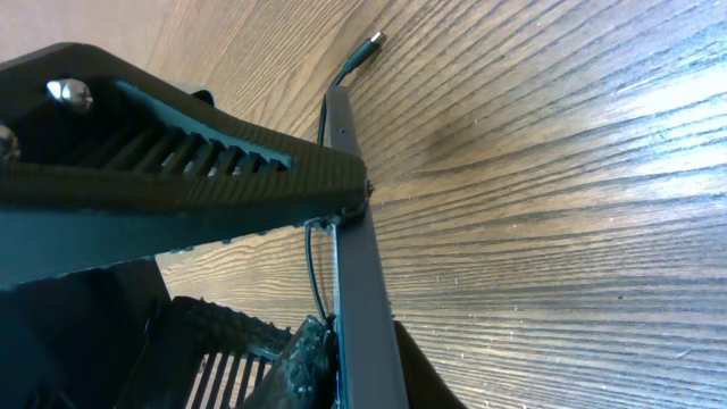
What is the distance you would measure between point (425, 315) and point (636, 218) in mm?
125

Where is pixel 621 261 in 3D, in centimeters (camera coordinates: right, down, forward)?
(10.5, 2.4, 14.7)

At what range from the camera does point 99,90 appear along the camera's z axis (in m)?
0.080

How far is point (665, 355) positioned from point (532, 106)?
0.113 m

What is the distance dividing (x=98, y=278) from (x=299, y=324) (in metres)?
0.256

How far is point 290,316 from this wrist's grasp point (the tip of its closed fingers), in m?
0.280

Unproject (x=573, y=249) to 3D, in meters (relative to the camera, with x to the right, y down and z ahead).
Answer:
(0.093, 0.020, 0.160)

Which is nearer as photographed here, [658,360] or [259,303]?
[658,360]

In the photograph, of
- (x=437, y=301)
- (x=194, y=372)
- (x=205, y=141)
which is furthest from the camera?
(x=437, y=301)

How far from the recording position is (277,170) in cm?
7.4

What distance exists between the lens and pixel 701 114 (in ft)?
0.413

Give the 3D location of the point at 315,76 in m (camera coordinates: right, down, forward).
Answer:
(-0.036, -0.100, 0.292)

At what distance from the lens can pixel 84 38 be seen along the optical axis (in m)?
0.587

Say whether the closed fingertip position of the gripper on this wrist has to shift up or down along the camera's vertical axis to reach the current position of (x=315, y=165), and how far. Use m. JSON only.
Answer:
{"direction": "up", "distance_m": 0.042}

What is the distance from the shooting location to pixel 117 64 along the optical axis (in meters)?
0.085

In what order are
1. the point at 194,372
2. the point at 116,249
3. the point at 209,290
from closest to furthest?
the point at 116,249, the point at 194,372, the point at 209,290

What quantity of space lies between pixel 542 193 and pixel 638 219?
38mm

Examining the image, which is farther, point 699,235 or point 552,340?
point 552,340

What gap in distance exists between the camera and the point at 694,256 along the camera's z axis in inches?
5.14

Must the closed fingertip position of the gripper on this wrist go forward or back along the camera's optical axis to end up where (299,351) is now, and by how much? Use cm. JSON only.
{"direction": "back", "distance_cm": 2.3}

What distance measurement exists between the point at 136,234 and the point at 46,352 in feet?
0.187

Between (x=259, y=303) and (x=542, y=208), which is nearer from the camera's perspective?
(x=542, y=208)

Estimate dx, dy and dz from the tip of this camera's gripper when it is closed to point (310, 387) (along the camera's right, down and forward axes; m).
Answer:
(-0.008, -0.004, -0.034)

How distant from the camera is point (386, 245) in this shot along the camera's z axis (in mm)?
247

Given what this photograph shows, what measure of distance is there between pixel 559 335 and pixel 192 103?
0.576 feet

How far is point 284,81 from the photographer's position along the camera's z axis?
0.326m

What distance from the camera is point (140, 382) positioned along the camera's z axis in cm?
12.0
